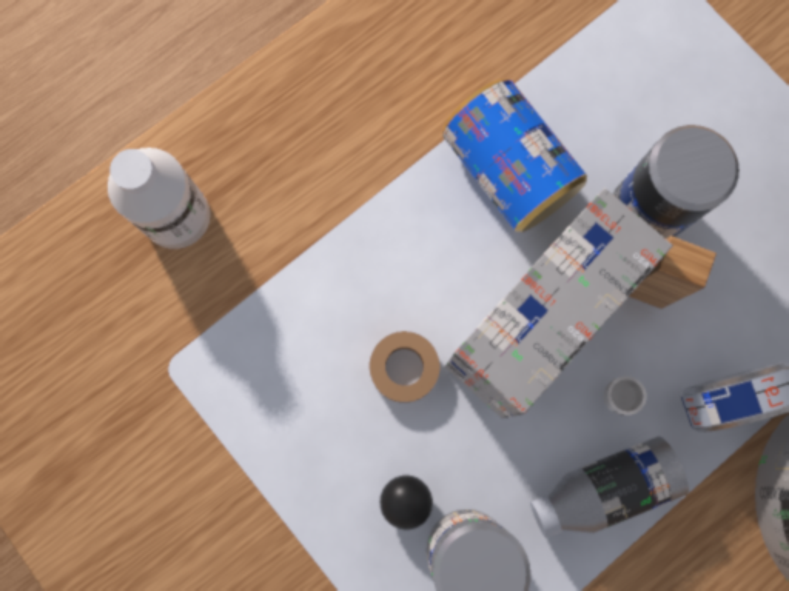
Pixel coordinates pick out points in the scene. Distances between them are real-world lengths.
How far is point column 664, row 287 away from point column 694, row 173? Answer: 93mm
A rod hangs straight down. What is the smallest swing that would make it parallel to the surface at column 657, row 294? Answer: 0 deg
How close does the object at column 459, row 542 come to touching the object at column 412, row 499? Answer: 9mm
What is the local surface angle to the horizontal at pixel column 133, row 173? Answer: 0 deg
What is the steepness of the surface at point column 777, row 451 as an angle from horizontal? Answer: 86 deg
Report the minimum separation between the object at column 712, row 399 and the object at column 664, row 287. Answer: 69mm
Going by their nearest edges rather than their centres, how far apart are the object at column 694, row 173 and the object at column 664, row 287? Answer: 17mm
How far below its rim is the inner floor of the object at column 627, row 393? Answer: 16mm
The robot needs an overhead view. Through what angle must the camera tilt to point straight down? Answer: 10 deg
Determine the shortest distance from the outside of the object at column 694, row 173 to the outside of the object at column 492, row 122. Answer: 29mm
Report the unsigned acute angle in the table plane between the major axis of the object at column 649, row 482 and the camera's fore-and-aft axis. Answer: 68 deg
